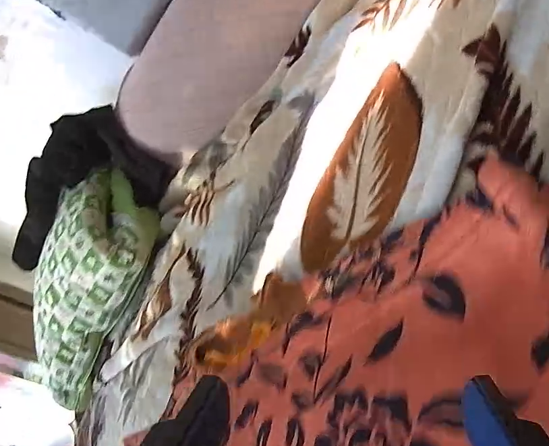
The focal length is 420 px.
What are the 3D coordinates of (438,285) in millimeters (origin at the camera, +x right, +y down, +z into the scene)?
(73, 27, 174)

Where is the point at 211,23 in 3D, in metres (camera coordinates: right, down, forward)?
(-0.093, -0.270, 0.512)

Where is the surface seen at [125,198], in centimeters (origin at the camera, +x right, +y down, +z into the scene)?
(-25.6, -4.5, 67.4)

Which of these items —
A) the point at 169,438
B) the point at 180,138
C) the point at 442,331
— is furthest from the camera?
the point at 180,138

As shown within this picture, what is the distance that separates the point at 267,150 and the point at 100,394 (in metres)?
0.655

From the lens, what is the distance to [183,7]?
54.1 cm

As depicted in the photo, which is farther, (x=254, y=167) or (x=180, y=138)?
(x=180, y=138)

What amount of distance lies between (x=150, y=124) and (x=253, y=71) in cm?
19.6

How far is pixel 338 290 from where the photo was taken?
0.239 m

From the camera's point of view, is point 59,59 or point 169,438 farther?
point 59,59

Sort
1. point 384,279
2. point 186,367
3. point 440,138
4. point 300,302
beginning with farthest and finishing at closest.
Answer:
point 186,367 → point 300,302 → point 440,138 → point 384,279

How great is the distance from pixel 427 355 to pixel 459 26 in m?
0.236

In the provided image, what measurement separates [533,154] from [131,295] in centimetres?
65.6

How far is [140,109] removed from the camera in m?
0.624

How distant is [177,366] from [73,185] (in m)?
0.448

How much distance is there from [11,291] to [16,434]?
1.570 ft

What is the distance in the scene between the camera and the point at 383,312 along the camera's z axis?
0.643 ft

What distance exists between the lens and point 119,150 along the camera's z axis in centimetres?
65.8

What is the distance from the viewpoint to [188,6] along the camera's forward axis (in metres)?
0.532

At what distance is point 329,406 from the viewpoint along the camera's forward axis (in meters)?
0.196

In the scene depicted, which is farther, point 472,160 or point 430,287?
point 472,160

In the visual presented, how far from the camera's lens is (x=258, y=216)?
1.369ft

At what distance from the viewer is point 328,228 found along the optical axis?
31.3 cm
